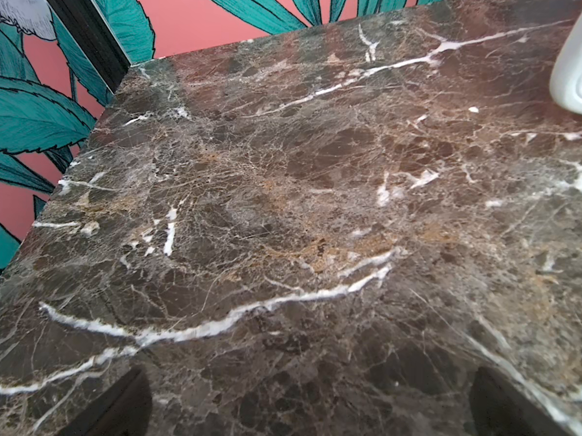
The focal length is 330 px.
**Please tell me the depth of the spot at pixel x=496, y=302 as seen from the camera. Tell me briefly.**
Roughly 157 mm from the viewpoint.

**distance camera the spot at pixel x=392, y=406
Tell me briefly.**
Its depth is about 146 mm.

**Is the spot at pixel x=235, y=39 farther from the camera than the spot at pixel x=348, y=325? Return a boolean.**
True

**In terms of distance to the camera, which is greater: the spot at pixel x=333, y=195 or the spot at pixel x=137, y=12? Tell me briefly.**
The spot at pixel x=137, y=12 is further.

